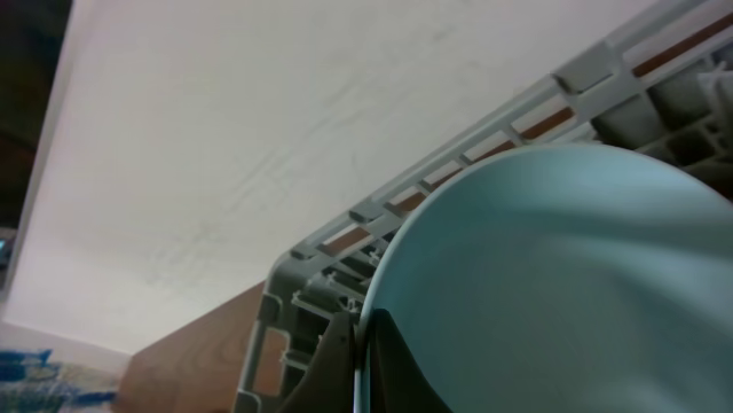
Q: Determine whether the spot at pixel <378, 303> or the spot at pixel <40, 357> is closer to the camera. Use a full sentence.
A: Of the spot at pixel <40, 357> and the spot at pixel <378, 303>, the one nearer the lens is the spot at pixel <378, 303>.
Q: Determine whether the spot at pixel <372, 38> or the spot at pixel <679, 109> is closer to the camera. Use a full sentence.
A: Of the spot at pixel <679, 109> and the spot at pixel <372, 38>, the one nearer the lens is the spot at pixel <679, 109>.
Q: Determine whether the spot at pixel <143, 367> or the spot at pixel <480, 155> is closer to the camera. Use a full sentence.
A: Of the spot at pixel <480, 155> and the spot at pixel <143, 367>, the one nearer the lens is the spot at pixel <480, 155>.
